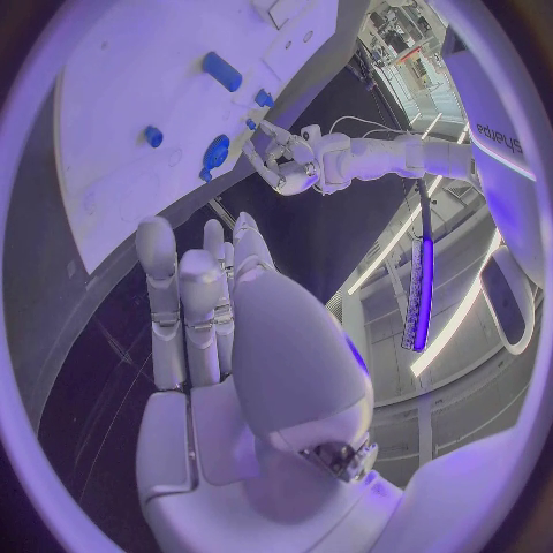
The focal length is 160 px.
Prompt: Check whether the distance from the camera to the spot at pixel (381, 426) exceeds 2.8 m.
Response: nope

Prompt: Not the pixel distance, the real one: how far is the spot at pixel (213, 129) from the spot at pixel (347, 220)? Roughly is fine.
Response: 1.06 m

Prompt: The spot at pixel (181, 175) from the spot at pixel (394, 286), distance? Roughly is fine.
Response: 2.73 m

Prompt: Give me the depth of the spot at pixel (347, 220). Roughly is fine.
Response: 1.03 m

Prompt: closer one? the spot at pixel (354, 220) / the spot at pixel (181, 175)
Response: the spot at pixel (181, 175)

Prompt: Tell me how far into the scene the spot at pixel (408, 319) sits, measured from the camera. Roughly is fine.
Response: 0.45 m

